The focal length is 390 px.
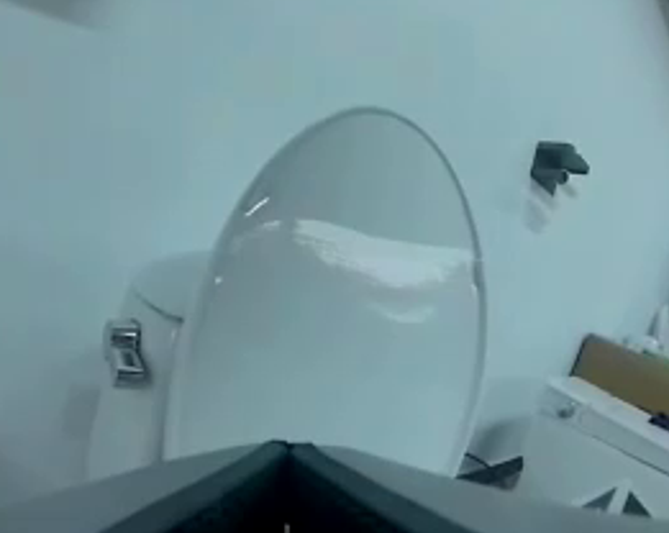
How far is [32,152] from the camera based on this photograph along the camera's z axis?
1.212ft

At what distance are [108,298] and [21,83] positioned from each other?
298 millimetres

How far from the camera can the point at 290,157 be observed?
28.3 centimetres

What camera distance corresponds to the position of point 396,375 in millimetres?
376

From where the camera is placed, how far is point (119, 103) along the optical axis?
1.363 ft

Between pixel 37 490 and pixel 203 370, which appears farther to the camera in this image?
pixel 37 490

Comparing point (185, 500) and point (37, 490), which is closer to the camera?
point (185, 500)

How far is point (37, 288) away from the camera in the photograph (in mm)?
406

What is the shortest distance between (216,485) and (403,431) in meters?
0.348

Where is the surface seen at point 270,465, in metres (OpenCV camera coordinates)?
(-0.016, 0.053, 0.096)

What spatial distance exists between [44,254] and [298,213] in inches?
13.90

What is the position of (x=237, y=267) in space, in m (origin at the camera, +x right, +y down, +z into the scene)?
(-0.067, 0.001, 0.259)

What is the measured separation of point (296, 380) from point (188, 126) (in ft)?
1.198

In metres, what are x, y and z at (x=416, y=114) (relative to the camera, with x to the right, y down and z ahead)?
(0.157, -0.283, 0.696)

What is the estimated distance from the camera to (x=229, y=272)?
0.256m

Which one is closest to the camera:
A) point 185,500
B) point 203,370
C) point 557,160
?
point 185,500

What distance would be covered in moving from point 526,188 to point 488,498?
1.041m

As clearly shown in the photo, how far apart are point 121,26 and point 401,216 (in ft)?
1.359

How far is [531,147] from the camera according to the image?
94.9 centimetres

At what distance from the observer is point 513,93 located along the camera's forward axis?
859mm

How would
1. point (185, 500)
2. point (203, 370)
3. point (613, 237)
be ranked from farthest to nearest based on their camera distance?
point (613, 237) → point (203, 370) → point (185, 500)

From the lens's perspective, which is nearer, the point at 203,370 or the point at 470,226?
the point at 203,370

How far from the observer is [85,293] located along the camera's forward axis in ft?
1.455
